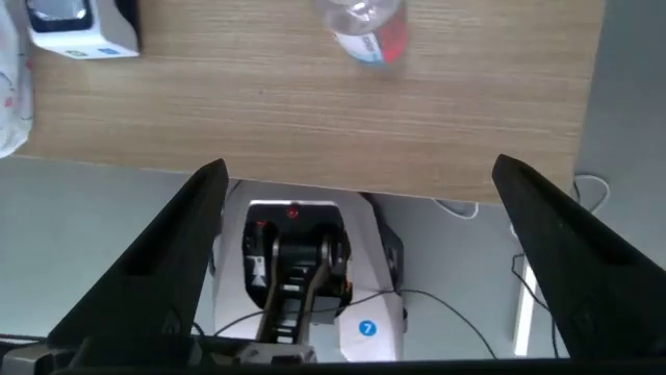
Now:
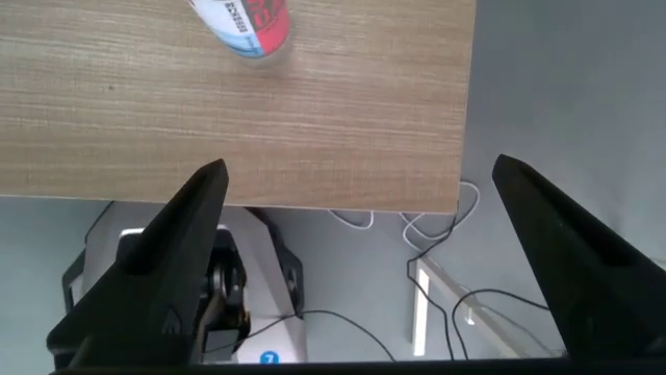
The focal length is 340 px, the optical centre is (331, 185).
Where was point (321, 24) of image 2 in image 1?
[436, 29]
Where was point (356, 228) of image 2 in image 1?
[460, 218]
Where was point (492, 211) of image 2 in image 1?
[626, 211]
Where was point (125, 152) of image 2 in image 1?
[269, 143]
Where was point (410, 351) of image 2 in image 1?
[511, 349]
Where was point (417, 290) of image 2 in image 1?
[523, 286]
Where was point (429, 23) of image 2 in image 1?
[549, 19]
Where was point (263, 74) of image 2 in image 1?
[382, 77]
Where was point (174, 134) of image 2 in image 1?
[306, 130]
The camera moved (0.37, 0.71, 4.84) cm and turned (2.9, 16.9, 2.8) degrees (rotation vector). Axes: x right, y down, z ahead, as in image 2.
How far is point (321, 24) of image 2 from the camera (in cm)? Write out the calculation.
In image 1: (436, 29)
Lens distortion: small
Without the rotation = (436, 29) rotated by (-2.9, -16.9, -2.8) degrees = (325, 53)
Disparity in y = 53 - 24 = 29 px
Pixels from centre = 53 - 185 = -132 px
Depth = (focal length * move down - pixels from centre * move ahead) / disparity = (340 * 0.71 - (-132) * 4.84) / 29 = (241.4 - (-638.88)) / 29 = 880.28 / 29 = 30.4 cm
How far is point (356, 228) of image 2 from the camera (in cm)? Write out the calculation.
In image 1: (460, 218)
Lens distortion: small
Without the rotation = (460, 218) rotated by (-2.9, -16.9, -2.8) degrees = (356, 229)
Disparity in y = 229 - 228 = 1 px, too small to triangulate
Depth ≈ 107.6 cm
